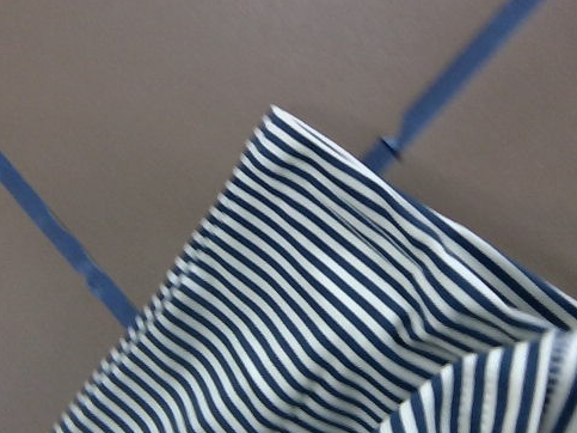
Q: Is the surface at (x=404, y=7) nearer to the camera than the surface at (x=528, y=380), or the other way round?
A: The surface at (x=528, y=380)
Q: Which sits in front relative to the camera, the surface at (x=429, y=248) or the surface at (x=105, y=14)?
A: The surface at (x=429, y=248)
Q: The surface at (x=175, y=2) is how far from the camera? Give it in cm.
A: 24.3cm
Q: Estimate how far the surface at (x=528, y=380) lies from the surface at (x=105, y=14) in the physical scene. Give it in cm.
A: 22.8cm
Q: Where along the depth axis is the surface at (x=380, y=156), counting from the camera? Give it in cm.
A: 21.1cm
